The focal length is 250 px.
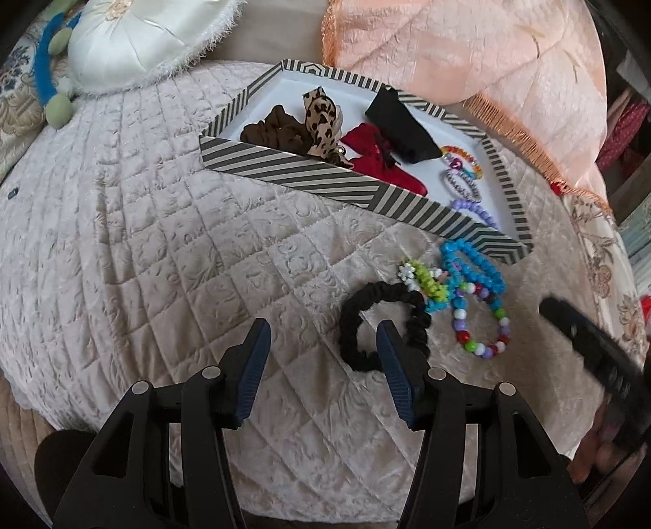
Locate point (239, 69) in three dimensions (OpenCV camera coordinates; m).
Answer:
(-0.138, -0.330, 0.308)

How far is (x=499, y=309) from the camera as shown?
18.1cm

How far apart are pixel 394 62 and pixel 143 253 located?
475 mm

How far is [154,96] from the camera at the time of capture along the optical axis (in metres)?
0.239

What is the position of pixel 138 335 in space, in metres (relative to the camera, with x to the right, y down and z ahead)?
(-0.114, 0.042, 0.121)

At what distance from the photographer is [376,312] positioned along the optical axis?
6.38 inches

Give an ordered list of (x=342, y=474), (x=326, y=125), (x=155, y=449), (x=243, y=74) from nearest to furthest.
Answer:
(x=155, y=449)
(x=342, y=474)
(x=326, y=125)
(x=243, y=74)

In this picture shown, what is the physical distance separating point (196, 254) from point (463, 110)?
51.4 cm

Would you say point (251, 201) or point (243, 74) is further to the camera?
point (243, 74)

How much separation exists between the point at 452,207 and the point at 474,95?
32.3 cm

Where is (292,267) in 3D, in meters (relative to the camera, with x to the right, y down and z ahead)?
(-0.019, 0.001, 0.166)

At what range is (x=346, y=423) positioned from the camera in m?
0.127

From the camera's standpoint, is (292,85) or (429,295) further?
(292,85)

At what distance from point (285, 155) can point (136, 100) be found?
303mm

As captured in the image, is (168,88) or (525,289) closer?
(525,289)

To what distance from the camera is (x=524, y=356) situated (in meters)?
0.169

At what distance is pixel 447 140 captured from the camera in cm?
30.2

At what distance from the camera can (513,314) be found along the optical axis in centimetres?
18.9

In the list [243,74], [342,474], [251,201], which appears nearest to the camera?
[342,474]

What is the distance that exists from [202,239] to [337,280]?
9.9 cm

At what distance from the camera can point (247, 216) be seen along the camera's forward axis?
178 mm

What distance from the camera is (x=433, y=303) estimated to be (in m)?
0.166

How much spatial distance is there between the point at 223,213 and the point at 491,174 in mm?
339
